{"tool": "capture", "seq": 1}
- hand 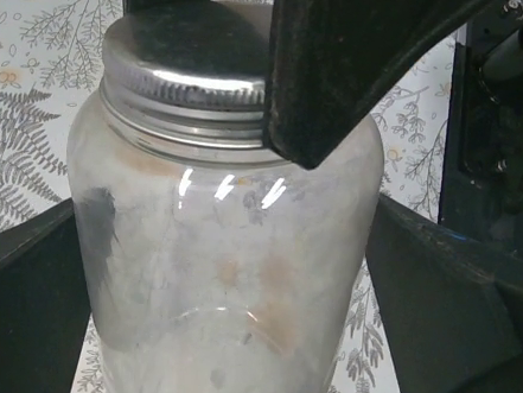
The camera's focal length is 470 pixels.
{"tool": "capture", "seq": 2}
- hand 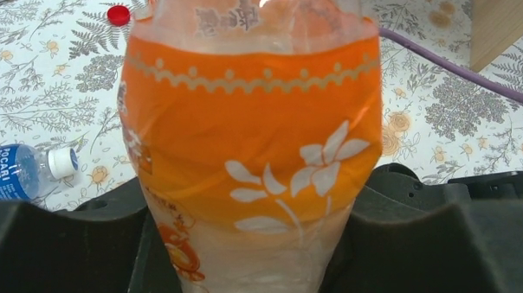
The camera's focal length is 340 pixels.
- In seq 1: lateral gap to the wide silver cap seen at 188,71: 0.3 in left
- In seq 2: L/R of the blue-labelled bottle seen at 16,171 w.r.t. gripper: Left
